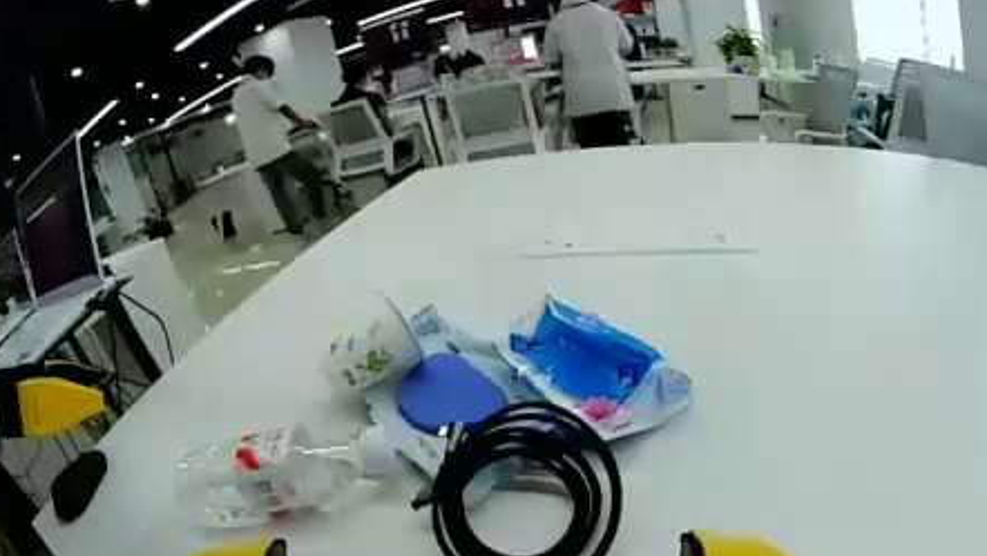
Prompt: What distance is the blue round lid from the camera at (cm)? Number only.
Response: 38.1

Prompt: will need to grip the white paper cup, how wide is it
Measure in cm. Number only.
Response: 5.4

Prompt: What is the real-world size of the white paper cup at its longest (cm)? Number only.
Response: 8.0

Prompt: Depth estimate for the white paper cup, please. Measure in cm. Number only.
Response: 38.2

